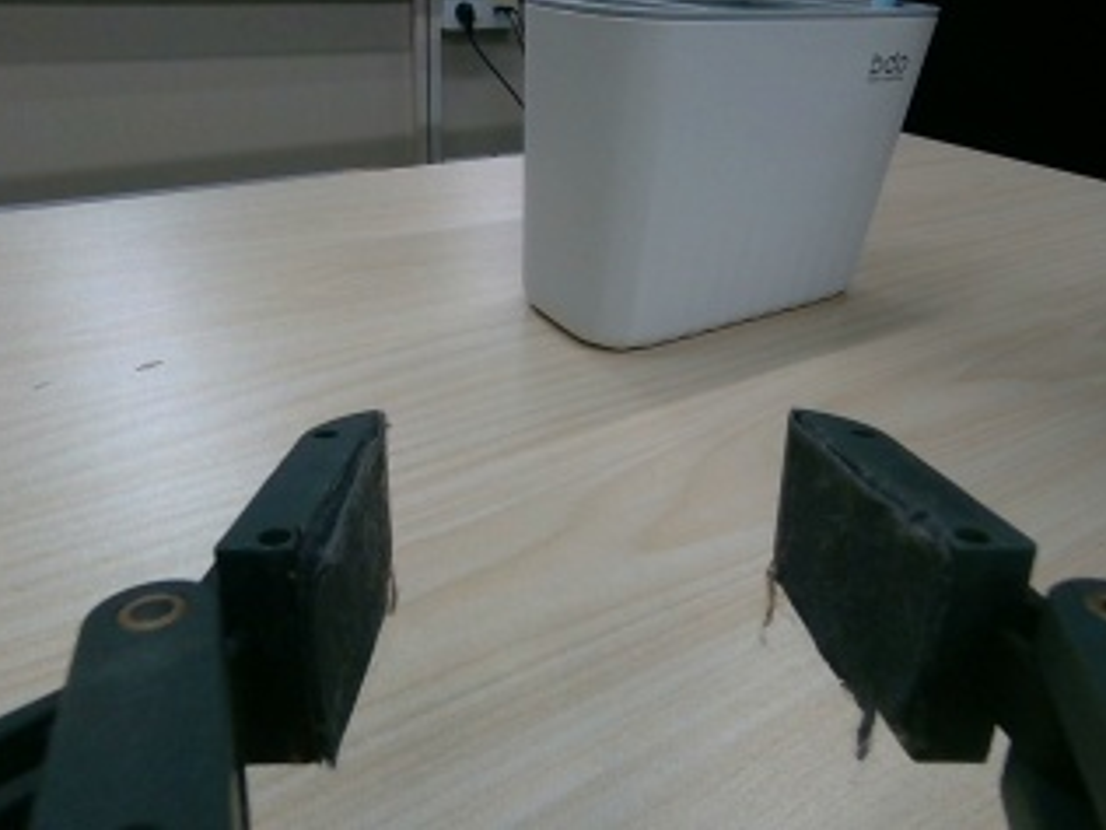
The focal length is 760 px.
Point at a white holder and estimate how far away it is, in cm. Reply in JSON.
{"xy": [712, 155], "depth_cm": 24.8}
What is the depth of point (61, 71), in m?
1.213
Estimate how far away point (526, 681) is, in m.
0.157
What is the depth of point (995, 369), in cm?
28.7
